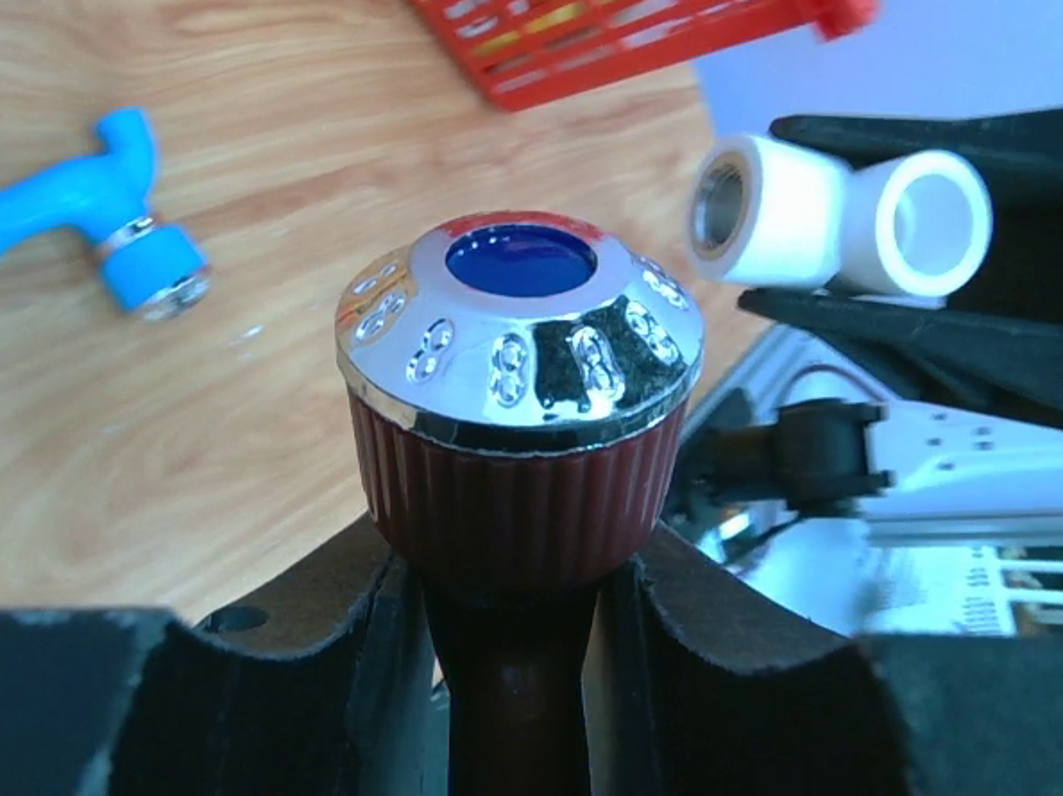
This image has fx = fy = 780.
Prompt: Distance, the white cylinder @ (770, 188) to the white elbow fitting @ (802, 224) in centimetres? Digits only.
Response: 1.2

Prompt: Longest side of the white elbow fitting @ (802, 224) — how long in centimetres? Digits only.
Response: 7.0

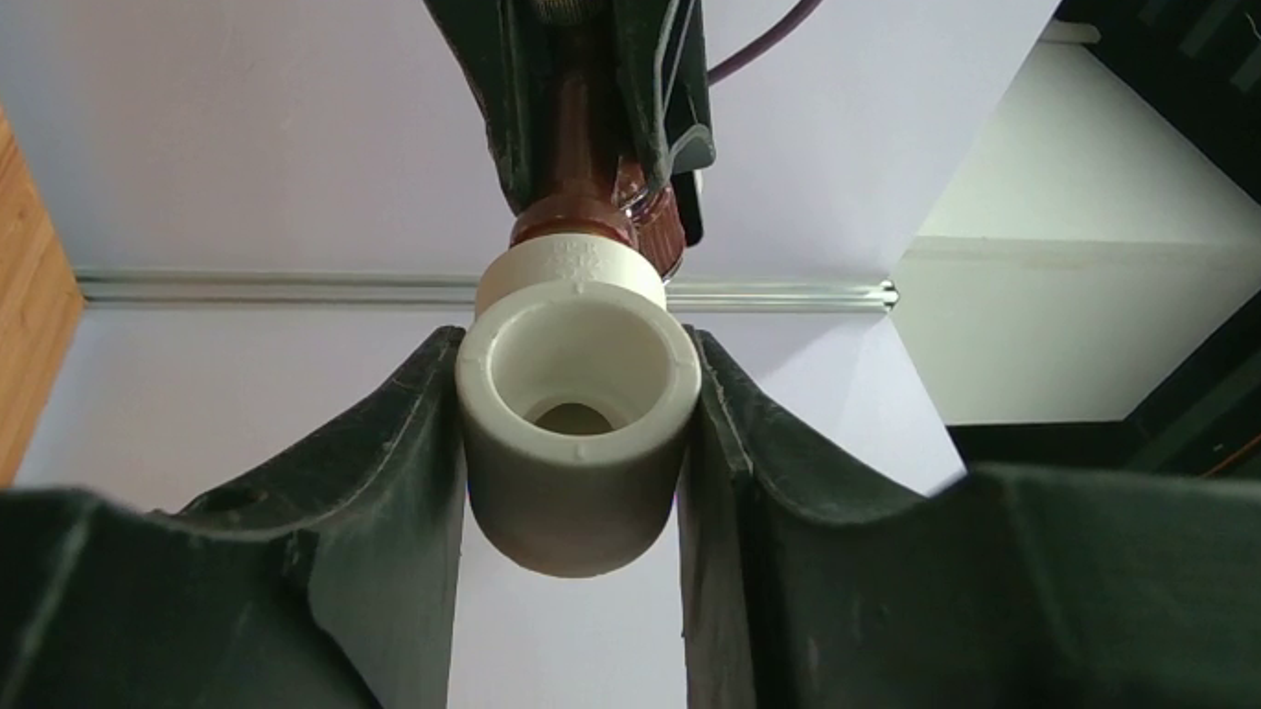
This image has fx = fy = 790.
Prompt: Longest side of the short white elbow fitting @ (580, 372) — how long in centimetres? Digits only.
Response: 5.6

